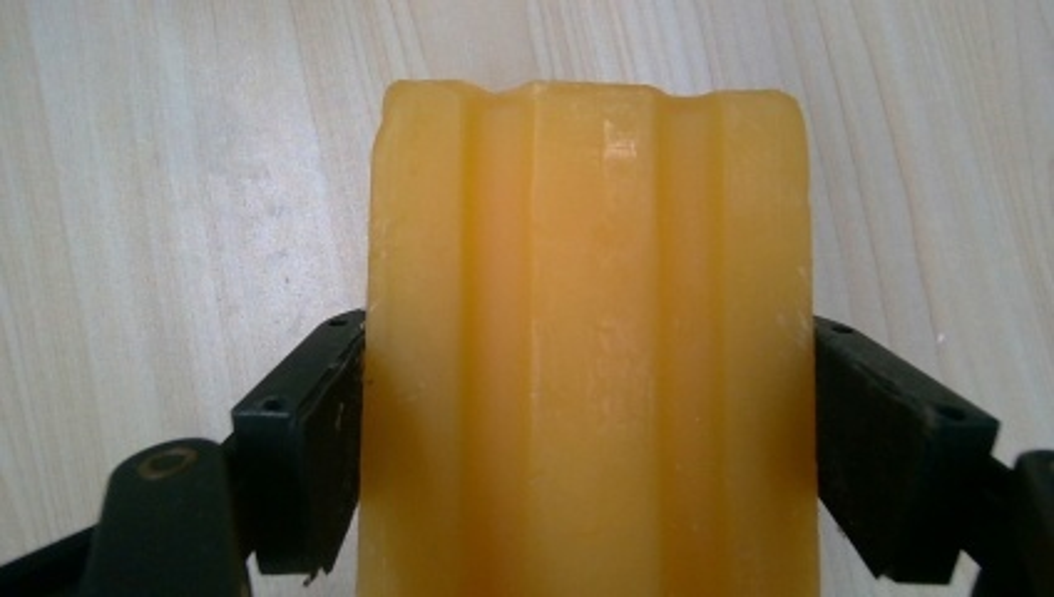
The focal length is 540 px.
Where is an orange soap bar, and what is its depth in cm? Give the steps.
Pixel: (587, 411)
Edges: (366, 339), (811, 339)
Span in the image = 811 - 366 = 445 px
Actual span ≈ 6.2 cm
Distance = focal length · actual span / span in the image = 540 · 6.2 / 445 = 7.5 cm
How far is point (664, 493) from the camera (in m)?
0.073
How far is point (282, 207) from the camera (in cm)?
17.3
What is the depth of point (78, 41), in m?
0.176
